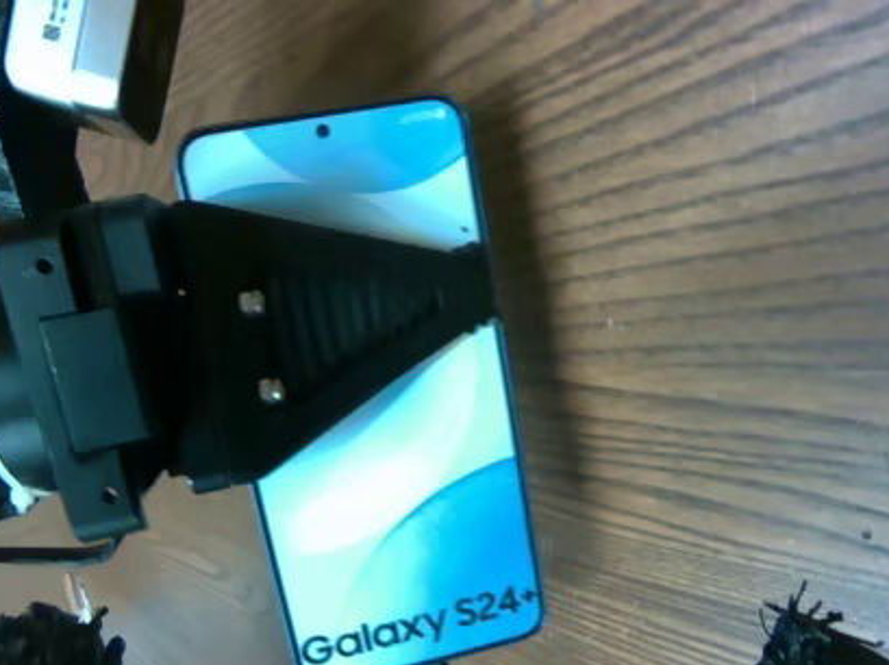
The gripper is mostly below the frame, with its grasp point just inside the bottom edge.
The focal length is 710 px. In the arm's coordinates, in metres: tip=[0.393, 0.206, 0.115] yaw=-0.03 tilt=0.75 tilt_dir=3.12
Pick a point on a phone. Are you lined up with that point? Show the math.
Phone: at (392, 503)
Where the gripper would land if lowered straight down: (774, 374)
Offset right in the image ≈ -0.070 m
Offset up in the image ≈ -0.038 m
Image right, in the arm's axes = (cos(yaw), sin(yaw)) = (cos(-0.03), sin(-0.03)) = (1.000, -0.030)
Image up, in the arm's axes = (-sin(yaw), cos(yaw)) = (0.030, 1.000)
Move = offset right · image right + offset up · image up = -0.070 · (1.000, -0.030) + (-0.038) · (0.030, 1.000) = (-0.071, -0.036) m
Goal = tip + move = (0.393, 0.206) + (-0.071, -0.036) = (0.322, 0.170) m
Length of the move = √((-0.071)² + (-0.036)²) = 0.080 m
Lined up (within 0.02 m)? 0.080 ≥ 0.02, so no
